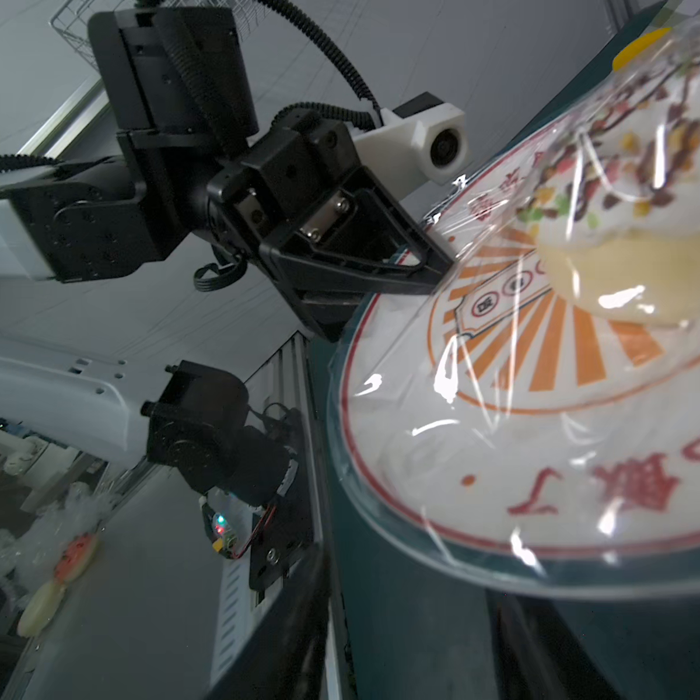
**How big is the sideways gap from the hand to the plastic wrap at (652, 409), and which way, in mm?**
right 40 millimetres

**According to the camera on the gripper, do we move up or down to point at the plastic wrap at (652, 409)?**
up

**What is the depth value of the plastic wrap at (652, 409), in mm?**
67 millimetres

